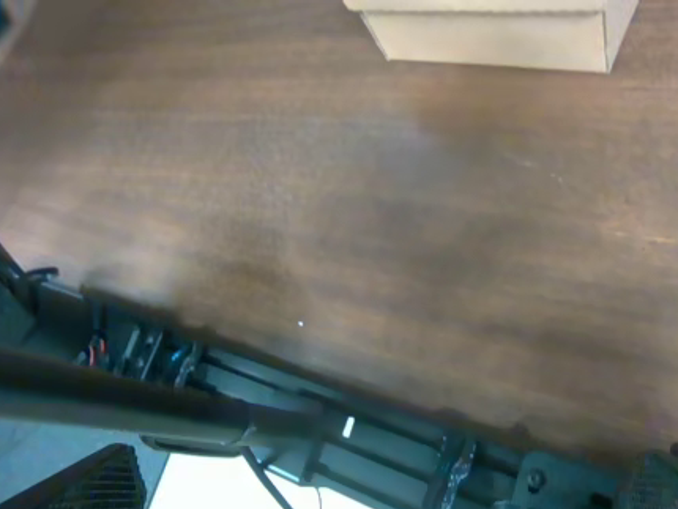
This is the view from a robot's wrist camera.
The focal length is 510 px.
how far up or down should you move the gripper, in its own frame, to line up on the box at x=538, y=33?
a: 8 centimetres up
b: 8 centimetres down
Answer: a: 8 centimetres up
From the jaws, how far left or right is the box at x=538, y=33?
a: 10 centimetres to the left
b: 10 centimetres to the right
Answer: b: 10 centimetres to the right
Along the direction of approach, how far does the box at x=538, y=33 lie ahead of the tips?
a: 32 centimetres
b: 17 centimetres
Answer: a: 32 centimetres
